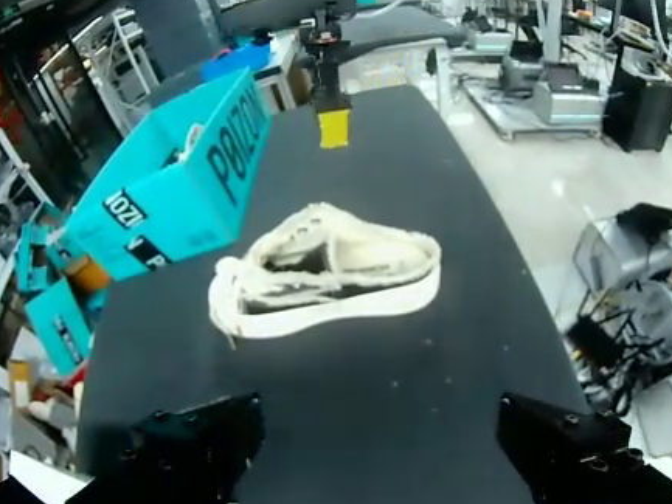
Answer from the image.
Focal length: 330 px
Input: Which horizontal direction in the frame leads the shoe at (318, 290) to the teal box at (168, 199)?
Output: left
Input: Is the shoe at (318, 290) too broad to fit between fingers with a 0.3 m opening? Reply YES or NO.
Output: NO
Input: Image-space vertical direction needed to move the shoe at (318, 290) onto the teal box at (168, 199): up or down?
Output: up
